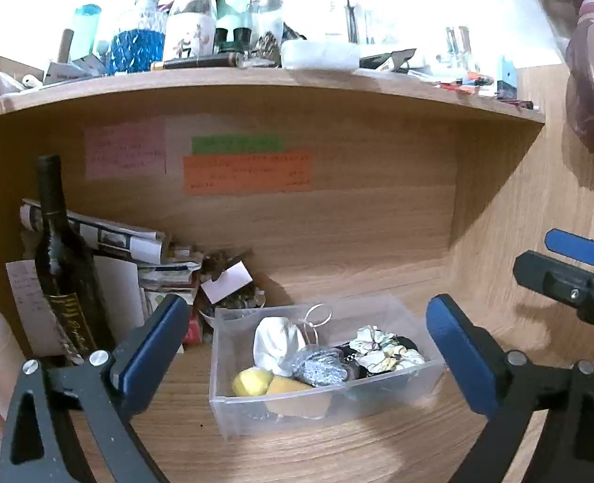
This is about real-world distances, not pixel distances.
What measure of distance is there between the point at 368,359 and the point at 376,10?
0.51 m

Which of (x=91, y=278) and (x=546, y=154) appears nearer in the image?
(x=91, y=278)

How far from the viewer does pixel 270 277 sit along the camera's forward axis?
1.640 feet

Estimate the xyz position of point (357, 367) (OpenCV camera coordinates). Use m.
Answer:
(0.062, 0.132, 0.275)

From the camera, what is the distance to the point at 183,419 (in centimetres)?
26.8

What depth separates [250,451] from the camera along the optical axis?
23.7 centimetres

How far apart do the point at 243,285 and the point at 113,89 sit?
12.16 inches

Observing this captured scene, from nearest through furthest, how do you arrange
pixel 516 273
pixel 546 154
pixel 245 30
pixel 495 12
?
pixel 516 273 < pixel 245 30 < pixel 546 154 < pixel 495 12

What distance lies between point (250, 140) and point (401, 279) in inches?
15.88

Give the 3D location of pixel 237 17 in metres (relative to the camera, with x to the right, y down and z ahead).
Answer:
(-0.081, -0.283, 0.281)

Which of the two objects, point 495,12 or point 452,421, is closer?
point 452,421

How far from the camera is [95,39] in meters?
0.23

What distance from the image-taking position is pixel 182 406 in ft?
0.94

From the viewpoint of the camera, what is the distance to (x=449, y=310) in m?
0.09

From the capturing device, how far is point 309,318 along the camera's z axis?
15.43 inches

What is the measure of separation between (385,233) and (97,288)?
47.5 cm

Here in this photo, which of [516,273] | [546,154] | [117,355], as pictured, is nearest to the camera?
[117,355]

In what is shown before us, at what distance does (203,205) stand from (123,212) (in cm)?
13.7

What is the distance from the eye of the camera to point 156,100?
0.25 m

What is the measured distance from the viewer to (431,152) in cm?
49.4

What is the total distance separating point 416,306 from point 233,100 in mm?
461

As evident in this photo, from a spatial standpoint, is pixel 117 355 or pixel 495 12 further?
pixel 495 12

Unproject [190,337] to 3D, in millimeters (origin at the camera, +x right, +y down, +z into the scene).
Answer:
(-153, 141, 381)
